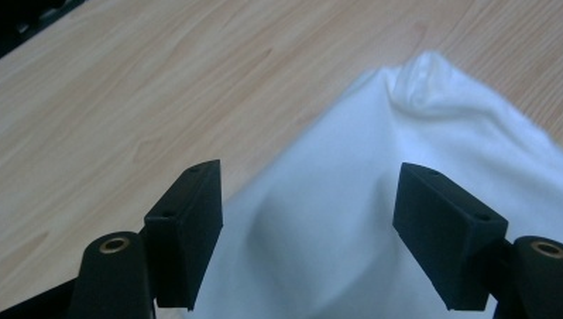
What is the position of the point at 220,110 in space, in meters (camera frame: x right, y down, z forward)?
(-0.038, -0.030, 0.190)

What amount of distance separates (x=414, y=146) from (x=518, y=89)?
62 mm

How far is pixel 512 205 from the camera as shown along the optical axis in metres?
0.130

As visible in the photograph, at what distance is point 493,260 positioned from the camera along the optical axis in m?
0.067

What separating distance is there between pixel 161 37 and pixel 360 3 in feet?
0.487

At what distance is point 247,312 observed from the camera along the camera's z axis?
13.5 cm

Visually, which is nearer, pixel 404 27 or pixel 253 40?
pixel 404 27

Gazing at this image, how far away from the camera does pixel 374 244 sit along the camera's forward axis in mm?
134

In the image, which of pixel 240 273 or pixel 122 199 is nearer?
pixel 240 273

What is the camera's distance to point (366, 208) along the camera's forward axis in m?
0.141

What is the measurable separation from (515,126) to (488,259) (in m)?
0.108

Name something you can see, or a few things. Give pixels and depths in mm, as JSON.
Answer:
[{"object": "cloth", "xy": [411, 130], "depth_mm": 154}]

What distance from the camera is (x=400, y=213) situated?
0.322 ft

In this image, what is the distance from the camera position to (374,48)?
0.607 ft

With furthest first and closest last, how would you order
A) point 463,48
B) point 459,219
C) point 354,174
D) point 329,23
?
point 329,23
point 463,48
point 354,174
point 459,219

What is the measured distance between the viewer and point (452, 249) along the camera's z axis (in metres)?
0.072

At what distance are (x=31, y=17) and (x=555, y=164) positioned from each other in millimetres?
2169

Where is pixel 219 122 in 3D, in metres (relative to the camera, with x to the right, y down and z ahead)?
(-0.038, -0.023, 0.186)
